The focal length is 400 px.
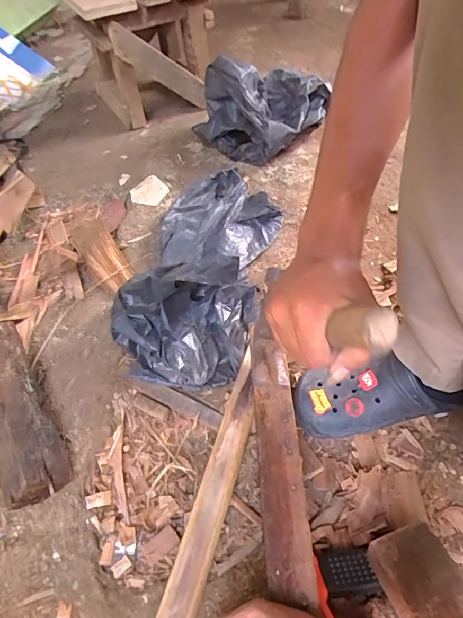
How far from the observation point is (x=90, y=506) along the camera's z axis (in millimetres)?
454

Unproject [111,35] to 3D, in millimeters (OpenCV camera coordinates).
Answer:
(-248, -566, 829)

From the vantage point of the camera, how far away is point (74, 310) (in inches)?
24.19

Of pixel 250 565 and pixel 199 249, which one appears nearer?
pixel 250 565

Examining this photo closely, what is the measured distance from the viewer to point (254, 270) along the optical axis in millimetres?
665

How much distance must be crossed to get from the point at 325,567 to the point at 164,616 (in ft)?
0.51

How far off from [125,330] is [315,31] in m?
1.39

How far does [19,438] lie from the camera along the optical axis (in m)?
0.44

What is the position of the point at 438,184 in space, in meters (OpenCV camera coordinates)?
(0.145, -0.087, 0.281)

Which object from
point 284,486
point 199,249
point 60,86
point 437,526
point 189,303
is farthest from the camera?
point 60,86

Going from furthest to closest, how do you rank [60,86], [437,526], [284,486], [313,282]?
[60,86] → [437,526] → [284,486] → [313,282]

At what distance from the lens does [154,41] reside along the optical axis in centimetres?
102.8

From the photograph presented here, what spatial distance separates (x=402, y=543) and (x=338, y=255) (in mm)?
268

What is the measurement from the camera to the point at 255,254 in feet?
2.19

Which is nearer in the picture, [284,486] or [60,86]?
[284,486]

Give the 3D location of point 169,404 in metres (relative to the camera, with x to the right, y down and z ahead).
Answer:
(-0.081, 0.125, 0.524)

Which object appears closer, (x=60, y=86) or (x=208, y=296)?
(x=208, y=296)

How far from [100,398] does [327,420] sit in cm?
29.2

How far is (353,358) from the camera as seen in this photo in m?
0.30

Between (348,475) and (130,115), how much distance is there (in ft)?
2.99

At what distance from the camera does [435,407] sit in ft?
1.46

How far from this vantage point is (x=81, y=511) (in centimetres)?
44.9

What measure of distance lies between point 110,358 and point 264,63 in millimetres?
1145
